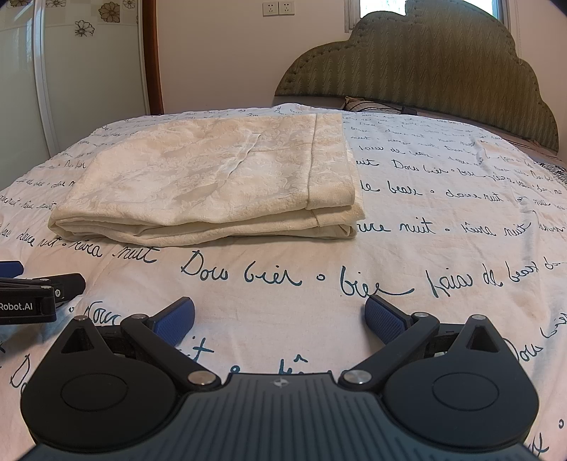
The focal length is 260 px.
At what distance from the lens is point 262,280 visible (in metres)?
0.157

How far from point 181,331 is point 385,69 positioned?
1.520 m

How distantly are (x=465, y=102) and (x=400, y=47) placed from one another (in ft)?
1.699

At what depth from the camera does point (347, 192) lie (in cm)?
17.2

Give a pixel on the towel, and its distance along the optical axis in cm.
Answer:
(212,181), 20.6 cm

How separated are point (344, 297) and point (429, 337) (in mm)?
75

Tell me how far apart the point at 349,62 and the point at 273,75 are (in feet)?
1.378

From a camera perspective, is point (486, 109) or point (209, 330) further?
point (486, 109)

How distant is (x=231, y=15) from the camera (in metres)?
1.061

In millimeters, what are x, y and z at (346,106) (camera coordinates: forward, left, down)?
(1190, -327, -673)

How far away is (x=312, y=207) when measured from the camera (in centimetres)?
17.5

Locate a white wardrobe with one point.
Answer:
(71,81)

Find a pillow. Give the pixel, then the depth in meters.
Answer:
(369, 104), 1.094 meters

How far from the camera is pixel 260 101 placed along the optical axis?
136.3 centimetres

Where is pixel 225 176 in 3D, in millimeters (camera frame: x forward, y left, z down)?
(211, 46, -52)

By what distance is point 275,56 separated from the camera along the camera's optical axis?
3.937ft

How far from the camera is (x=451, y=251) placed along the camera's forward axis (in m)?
0.172

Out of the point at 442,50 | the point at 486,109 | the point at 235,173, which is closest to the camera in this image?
the point at 235,173

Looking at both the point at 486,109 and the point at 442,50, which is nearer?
the point at 442,50

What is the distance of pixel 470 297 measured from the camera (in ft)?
0.446
